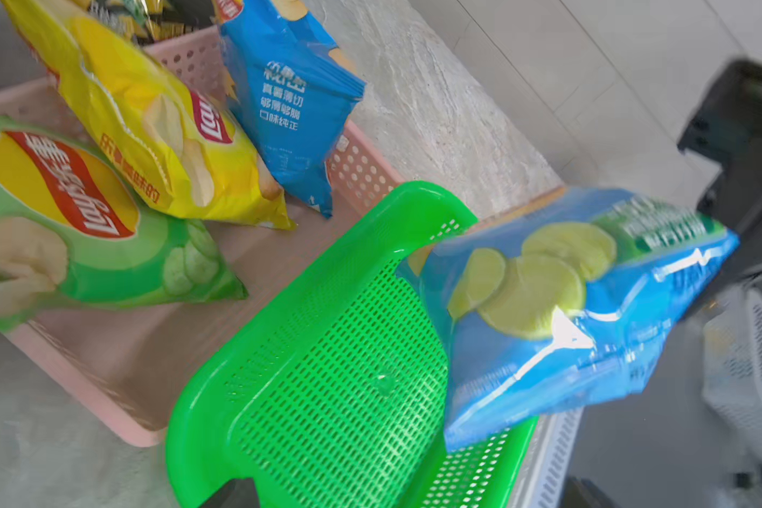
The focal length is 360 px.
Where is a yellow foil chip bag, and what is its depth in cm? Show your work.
Pixel: (175, 144)
Opposite edges: (85, 127), (160, 64)
Apparent size = sqrt((160 - 85)**2 + (127 - 64)**2) = 98 px
True size ~ 6.0 cm
Depth = focal length * true size / apparent size = 360 * 6.0 / 98 = 22.0 cm
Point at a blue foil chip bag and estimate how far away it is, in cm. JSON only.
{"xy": [556, 295], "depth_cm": 13.4}
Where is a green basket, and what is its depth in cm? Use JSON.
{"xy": [312, 407], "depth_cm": 35.7}
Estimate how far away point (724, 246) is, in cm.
13.9
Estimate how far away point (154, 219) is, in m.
0.262
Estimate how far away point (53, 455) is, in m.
0.267
